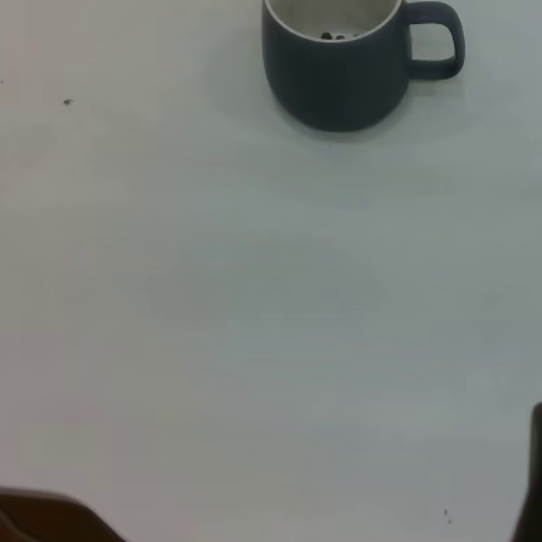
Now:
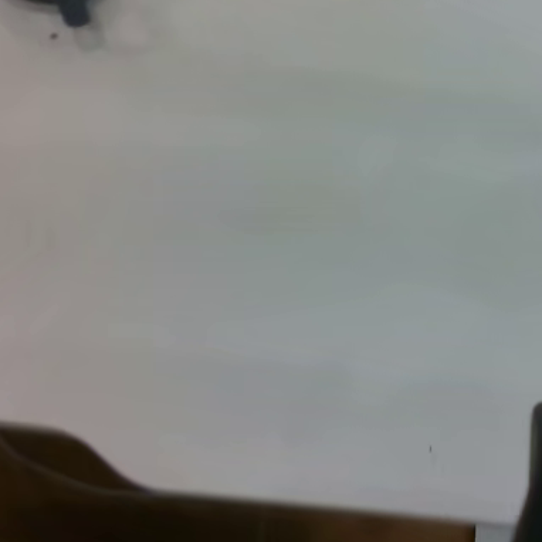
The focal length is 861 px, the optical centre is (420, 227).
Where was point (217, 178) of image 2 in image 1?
[225, 236]
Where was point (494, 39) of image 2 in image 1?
[501, 96]
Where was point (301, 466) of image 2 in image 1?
[310, 531]
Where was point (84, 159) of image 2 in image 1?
[92, 220]
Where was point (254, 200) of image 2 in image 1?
[262, 258]
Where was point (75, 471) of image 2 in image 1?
[77, 539]
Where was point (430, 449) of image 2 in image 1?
[444, 512]
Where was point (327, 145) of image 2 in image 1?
[335, 202]
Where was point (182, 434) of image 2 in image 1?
[187, 500]
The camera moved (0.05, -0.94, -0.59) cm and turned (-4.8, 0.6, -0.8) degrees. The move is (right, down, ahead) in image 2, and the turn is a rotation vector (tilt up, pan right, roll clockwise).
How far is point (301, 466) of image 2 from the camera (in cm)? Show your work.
Match in image 1: (310, 531)
Lens distortion: small
With the camera's turn undone = (310, 531) rotated by (4.8, -0.6, 0.8) degrees = (300, 451)
Parallax in y = 451 - 466 = -15 px
Pixels from centre = 451 - 227 = 224 px
Depth = (focal length * move down - pixels from centre * move ahead) / parallax = (861 * (-0.94) - 224 * (-0.59)) / (-15) = (-809.34 - (-132.16)) / (-15) = -677.18 / (-15) = 45.1 cm
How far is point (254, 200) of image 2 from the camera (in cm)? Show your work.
Match in image 1: (262, 258)
Lens distortion: small
With the camera's turn undone = (262, 258) rotated by (4.8, -0.6, 0.8) degrees = (253, 184)
Parallax in y = 184 - 200 = -16 px
Pixels from centre = 184 - 227 = -43 px
Depth = (focal length * move down - pixels from centre * move ahead) / parallax = (861 * (-0.94) - (-43) * (-0.59)) / (-16) = (-809.34 - 25.37) / (-16) = -834.71 / (-16) = 52.2 cm
